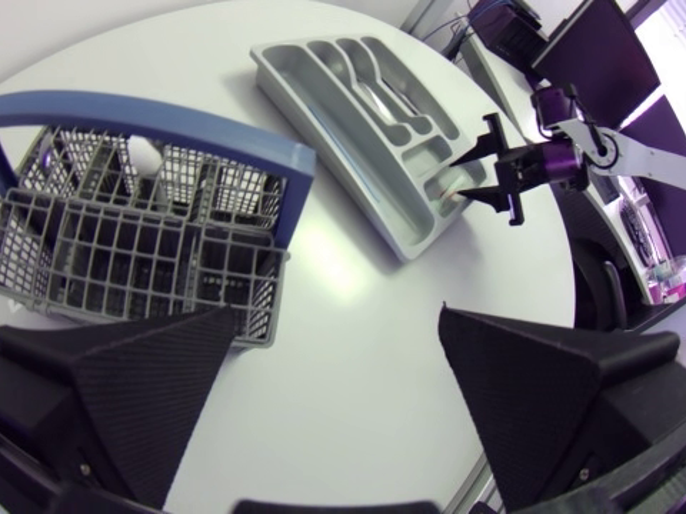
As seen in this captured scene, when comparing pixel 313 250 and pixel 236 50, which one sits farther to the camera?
pixel 236 50

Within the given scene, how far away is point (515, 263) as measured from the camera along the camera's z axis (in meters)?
0.519

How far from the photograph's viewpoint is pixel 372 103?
471 millimetres

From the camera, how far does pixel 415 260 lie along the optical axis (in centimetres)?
42.2

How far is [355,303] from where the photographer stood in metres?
0.363

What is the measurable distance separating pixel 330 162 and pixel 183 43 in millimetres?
330

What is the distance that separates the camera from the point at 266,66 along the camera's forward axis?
362 mm

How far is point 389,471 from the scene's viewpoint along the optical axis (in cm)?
30.4

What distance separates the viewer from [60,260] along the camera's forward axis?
0.149m

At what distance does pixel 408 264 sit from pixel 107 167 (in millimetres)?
351

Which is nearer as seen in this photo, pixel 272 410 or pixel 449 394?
pixel 272 410

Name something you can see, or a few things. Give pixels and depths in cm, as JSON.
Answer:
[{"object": "basket", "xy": [136, 244], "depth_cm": 17.0}]

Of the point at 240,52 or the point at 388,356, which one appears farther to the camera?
the point at 240,52

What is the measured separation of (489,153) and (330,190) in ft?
0.745

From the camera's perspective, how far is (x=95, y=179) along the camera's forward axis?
17.8 centimetres

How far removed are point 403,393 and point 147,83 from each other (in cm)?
52.3

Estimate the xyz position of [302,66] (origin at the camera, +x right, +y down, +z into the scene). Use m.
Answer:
(-0.061, -0.287, 0.426)

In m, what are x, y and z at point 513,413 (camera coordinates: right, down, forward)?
(0.040, 0.037, 0.062)
